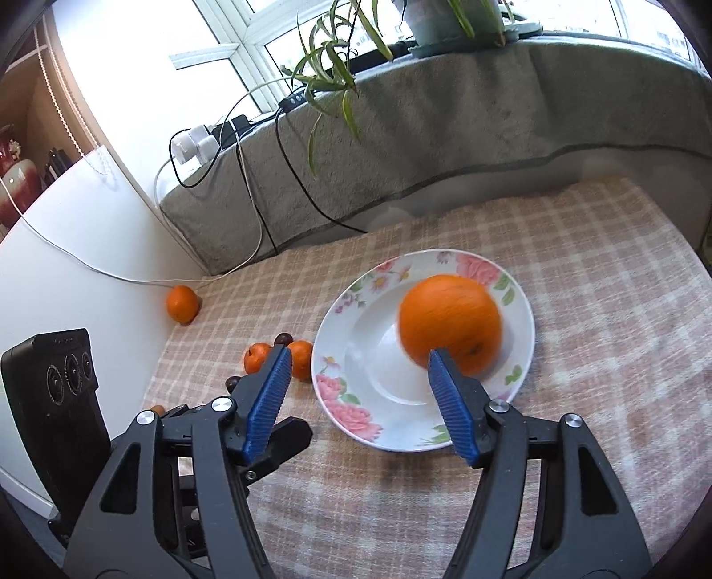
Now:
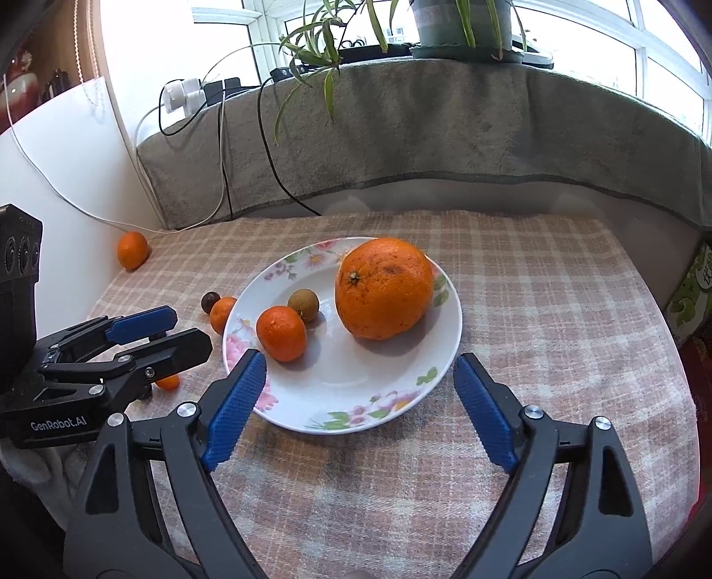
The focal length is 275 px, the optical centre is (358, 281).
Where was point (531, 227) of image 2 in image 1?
[568, 202]
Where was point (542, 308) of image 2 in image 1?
[596, 283]
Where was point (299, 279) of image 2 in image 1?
[369, 305]
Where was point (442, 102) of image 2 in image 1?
[458, 98]
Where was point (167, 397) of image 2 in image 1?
hidden
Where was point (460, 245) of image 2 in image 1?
[509, 236]
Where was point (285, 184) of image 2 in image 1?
[324, 209]
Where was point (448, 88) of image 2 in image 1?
[460, 83]
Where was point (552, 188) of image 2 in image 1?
[577, 157]
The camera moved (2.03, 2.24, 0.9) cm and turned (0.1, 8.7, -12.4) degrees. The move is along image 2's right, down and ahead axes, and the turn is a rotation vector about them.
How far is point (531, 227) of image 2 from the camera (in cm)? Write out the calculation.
Match in image 1: (568, 202)
Lens distortion: too large to triangulate
Estimated depth ≈ 28.3 cm
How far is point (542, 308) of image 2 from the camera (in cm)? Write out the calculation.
Match in image 1: (596, 283)
Lens distortion: too large to triangulate
Estimated depth ≈ 19.9 cm
